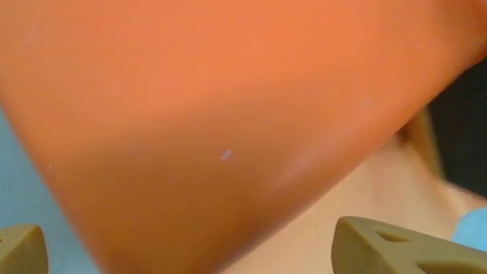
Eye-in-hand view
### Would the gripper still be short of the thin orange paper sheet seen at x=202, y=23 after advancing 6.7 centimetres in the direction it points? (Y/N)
N.

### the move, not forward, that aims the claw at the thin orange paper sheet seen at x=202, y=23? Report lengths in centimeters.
Right 0.3 centimetres, then up 3.5 centimetres.

